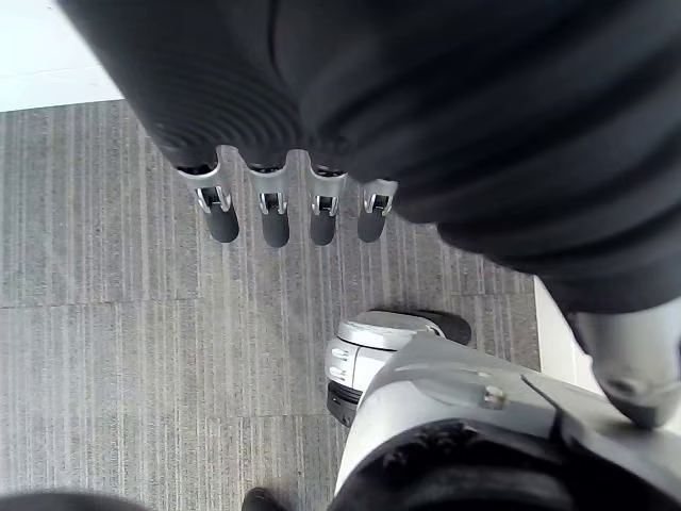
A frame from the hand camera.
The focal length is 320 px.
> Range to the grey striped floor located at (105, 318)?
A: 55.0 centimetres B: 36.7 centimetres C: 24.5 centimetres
A: 55.0 centimetres
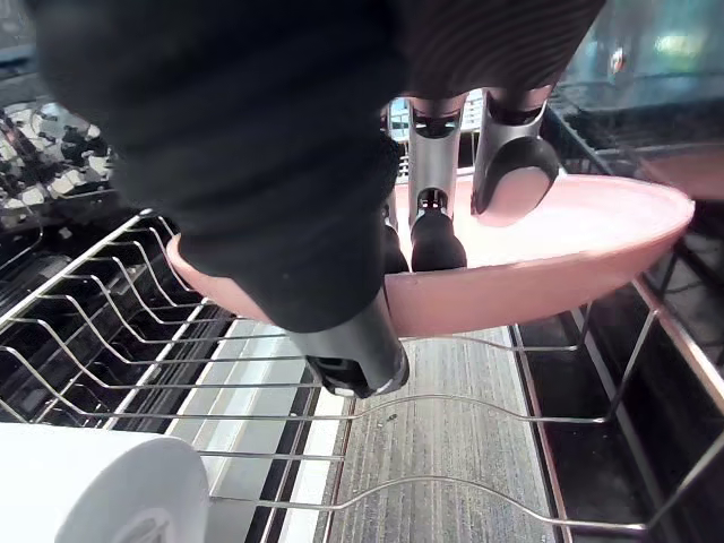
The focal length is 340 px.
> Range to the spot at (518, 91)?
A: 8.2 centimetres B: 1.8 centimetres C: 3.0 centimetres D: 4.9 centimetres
A: 8.2 centimetres
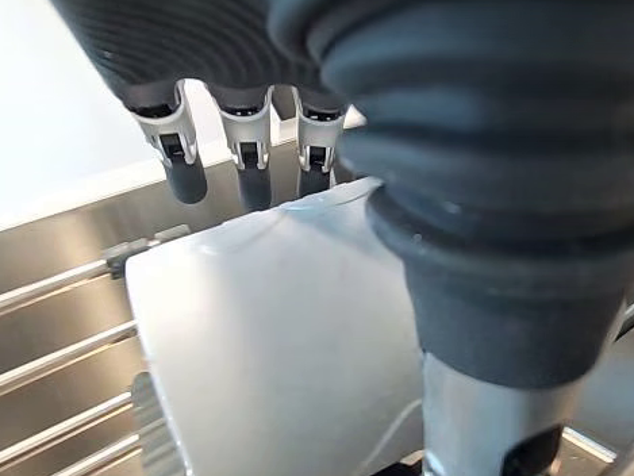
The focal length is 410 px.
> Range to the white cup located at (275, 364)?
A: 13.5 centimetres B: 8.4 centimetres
B: 8.4 centimetres
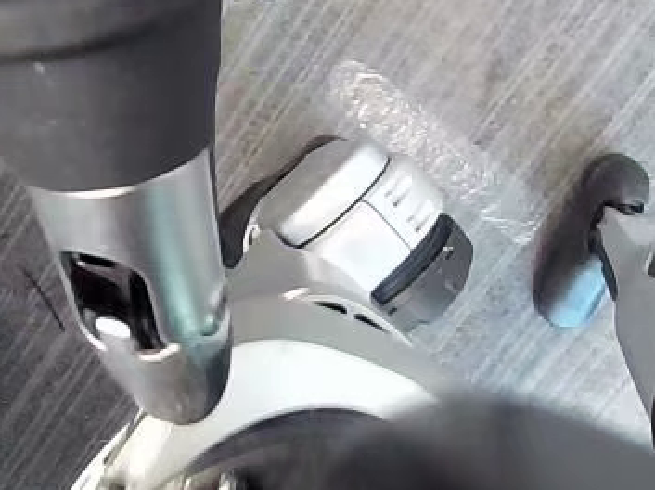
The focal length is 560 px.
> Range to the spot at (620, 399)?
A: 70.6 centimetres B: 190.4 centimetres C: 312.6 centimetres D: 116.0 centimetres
A: 70.6 centimetres
